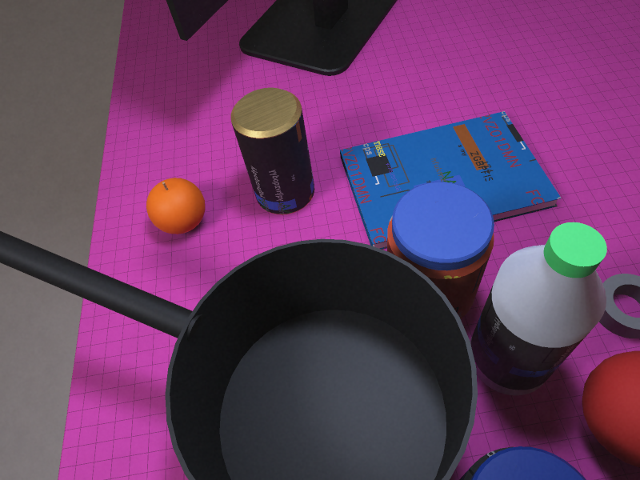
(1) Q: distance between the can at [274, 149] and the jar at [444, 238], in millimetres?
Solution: 177 mm
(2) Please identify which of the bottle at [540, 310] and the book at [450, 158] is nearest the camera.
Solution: the bottle
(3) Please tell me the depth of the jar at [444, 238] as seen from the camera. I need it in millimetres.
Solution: 366 mm
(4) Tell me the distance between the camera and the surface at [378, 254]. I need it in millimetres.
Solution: 367 mm
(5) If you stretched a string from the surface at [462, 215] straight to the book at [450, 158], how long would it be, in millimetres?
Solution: 182 mm
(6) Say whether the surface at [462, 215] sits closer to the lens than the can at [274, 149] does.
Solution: yes
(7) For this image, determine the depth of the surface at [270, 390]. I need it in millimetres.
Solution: 427 mm
